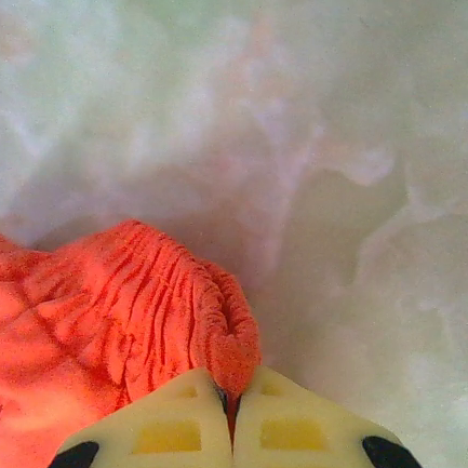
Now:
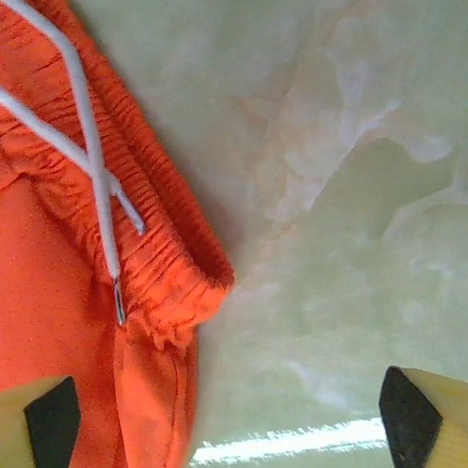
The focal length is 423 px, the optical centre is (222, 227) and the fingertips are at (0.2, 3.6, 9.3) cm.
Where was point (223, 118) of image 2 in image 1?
[178, 196]
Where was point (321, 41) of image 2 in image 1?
[233, 91]
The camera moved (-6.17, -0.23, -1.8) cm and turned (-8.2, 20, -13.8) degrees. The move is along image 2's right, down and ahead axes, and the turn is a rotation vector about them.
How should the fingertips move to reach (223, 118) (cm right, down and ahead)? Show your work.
Same point in image 1: (178, 196)
Lens distortion: small
Without the rotation = (178, 196) rotated by (8.2, -20, 13.8) degrees = (33, 97)
Disparity in x = 33 - 223 = -190 px
Pixels from centre = 33 - 222 = -189 px
Depth = (focal length * move right - pixels from centre * move ahead) / disparity = (423 * (-6.17) - (-189) * (-1.8)) / (-190) = (-2609.91 - 340.2) / (-190) = -2950.11 / (-190) = 15.5 cm
Right of the camera = (x - centre x) * depth / focal length = (223 - 222) * 15.5 / 423 = 0.0 cm
Down from the camera = (y - centre y) * depth / focal length = (118 - 227) * 15.5 / 423 = -4.0 cm
Offset = (right, down, depth) - fingertips = (0.0, -4.0, 15.5) - (0.2, 3.6, 9.3) = (-0.2, -7.6, 6.2) cm
Between the fingers? no
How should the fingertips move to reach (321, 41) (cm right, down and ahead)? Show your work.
Same point in image 1: (233, 91)
Lens distortion: small
Without the rotation = (233, 91) rotated by (8.2, -20, 13.8) degrees = (122, 2)
Disparity in x = 122 - 321 = -199 px
Pixels from centre = 122 - 222 = -100 px
Depth = (focal length * move right - pixels from centre * move ahead) / disparity = (423 * (-6.17) - (-100) * (-1.8)) / (-199) = (-2609.91 - 180) / (-199) = -2789.91 / (-199) = 14.0 cm
Right of the camera = (x - centre x) * depth / focal length = (321 - 222) * 14.0 / 423 = 3.3 cm
Down from the camera = (y - centre y) * depth / focal length = (41 - 227) * 14.0 / 423 = -6.2 cm
Offset = (right, down, depth) - fingertips = (3.3, -6.2, 14.0) - (0.2, 3.6, 9.3) = (3.1, -9.8, 4.7) cm
Between the fingers? no
